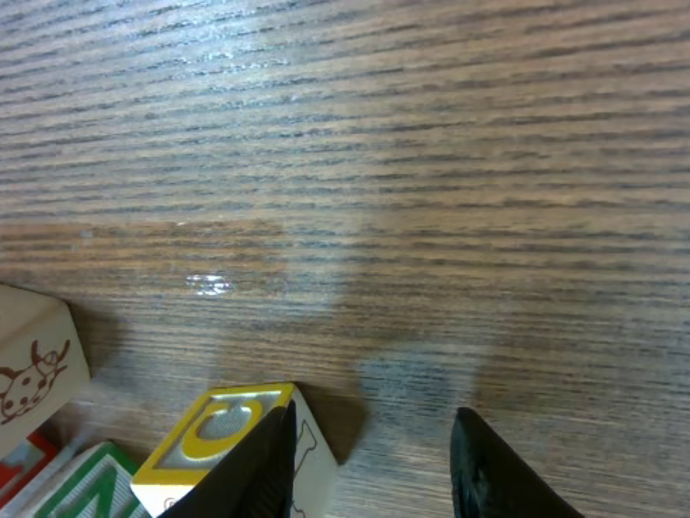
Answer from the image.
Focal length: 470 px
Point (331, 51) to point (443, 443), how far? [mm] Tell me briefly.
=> The distance is about 86 mm.
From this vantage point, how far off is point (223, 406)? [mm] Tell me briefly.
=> I'd estimate 115 mm.
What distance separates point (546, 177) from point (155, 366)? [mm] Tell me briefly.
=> Approximately 108 mm.
